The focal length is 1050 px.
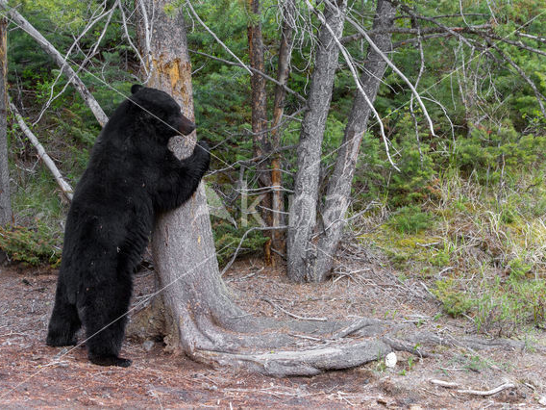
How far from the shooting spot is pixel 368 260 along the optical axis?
1266 centimetres

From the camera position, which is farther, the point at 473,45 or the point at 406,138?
the point at 406,138

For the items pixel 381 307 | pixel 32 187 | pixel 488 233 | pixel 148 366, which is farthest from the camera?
pixel 32 187

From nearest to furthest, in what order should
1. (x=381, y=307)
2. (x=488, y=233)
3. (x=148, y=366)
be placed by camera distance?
(x=148, y=366) < (x=381, y=307) < (x=488, y=233)

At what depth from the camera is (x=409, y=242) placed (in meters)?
13.4

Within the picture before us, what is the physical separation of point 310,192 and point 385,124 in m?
4.68

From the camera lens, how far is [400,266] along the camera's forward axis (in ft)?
41.1

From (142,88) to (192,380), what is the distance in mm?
2560

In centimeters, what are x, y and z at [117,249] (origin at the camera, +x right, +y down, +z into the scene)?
(-129, 37, 877)

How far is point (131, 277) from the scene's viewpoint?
8982mm

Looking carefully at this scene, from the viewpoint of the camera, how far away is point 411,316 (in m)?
10.3

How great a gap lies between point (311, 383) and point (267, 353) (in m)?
0.63

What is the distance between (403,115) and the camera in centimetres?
1535

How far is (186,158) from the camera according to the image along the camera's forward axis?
9.36m

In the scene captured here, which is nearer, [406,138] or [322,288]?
[322,288]

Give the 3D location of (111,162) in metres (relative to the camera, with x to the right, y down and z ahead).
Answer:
(-1.37, -0.36, 8.90)

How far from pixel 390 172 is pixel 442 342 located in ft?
18.5

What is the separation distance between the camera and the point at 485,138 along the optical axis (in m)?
14.6

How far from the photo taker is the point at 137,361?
910 centimetres

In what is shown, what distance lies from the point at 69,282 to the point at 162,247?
0.98 m

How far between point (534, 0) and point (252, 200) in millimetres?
4749

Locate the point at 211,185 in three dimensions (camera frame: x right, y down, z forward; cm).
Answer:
(-83, -27, 1435)
